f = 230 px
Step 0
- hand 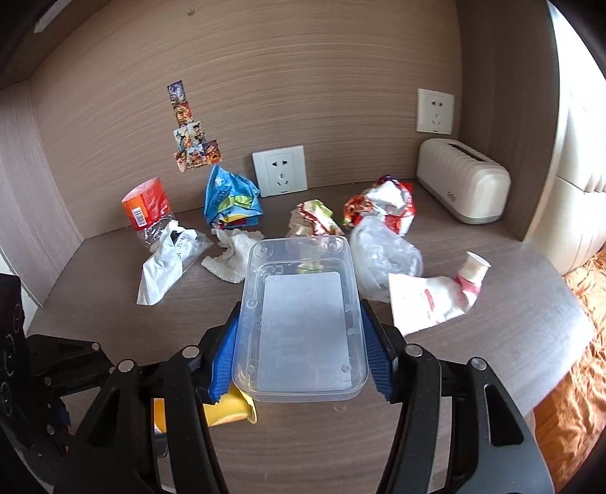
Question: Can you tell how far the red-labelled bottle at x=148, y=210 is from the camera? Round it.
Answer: About 29 cm.

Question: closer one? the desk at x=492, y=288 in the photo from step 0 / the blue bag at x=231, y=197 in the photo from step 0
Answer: The desk.

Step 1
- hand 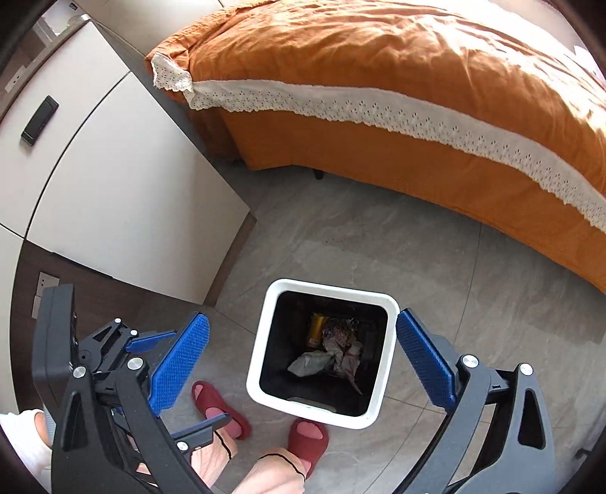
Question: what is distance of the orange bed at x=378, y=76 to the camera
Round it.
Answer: About 27 cm.

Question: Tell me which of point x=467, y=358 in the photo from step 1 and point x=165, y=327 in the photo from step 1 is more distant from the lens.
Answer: Point x=165, y=327 in the photo from step 1.

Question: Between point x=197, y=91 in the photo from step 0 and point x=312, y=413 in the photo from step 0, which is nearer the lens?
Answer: Point x=312, y=413 in the photo from step 0.

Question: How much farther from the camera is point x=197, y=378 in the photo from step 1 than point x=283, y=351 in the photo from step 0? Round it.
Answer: 55 cm.

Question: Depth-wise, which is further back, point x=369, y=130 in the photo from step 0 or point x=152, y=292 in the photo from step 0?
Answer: Point x=369, y=130 in the photo from step 0.

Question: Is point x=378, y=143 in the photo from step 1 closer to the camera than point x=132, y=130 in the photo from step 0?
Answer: Nope.

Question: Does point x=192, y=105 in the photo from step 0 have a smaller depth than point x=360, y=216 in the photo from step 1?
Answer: Yep.

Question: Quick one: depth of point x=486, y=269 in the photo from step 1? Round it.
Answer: About 53 cm.

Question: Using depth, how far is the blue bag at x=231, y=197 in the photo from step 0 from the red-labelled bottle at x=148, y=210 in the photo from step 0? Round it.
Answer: About 14 cm.

